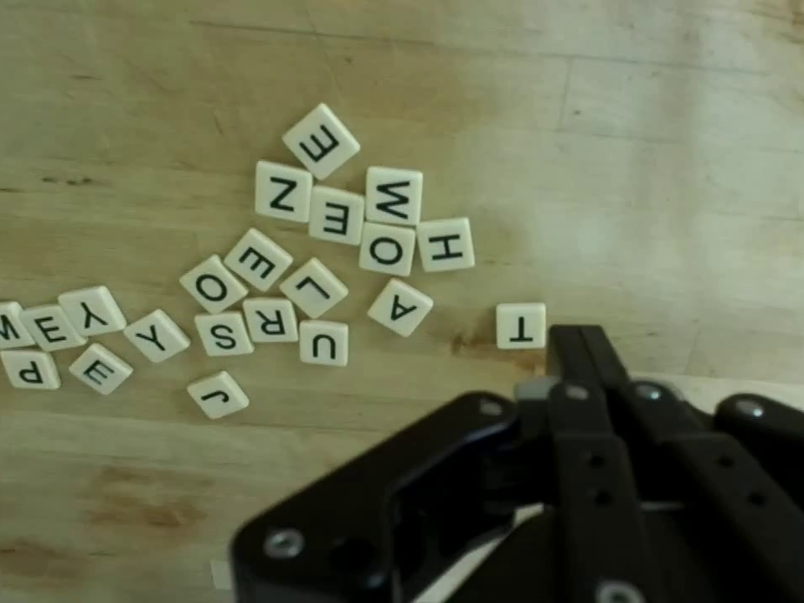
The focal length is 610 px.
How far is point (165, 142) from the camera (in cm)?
20.5
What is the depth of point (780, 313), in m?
0.23
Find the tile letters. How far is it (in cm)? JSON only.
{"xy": [401, 308], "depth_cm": 23.3}
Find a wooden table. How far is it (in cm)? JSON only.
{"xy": [718, 210], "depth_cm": 21.2}
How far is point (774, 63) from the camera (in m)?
0.19
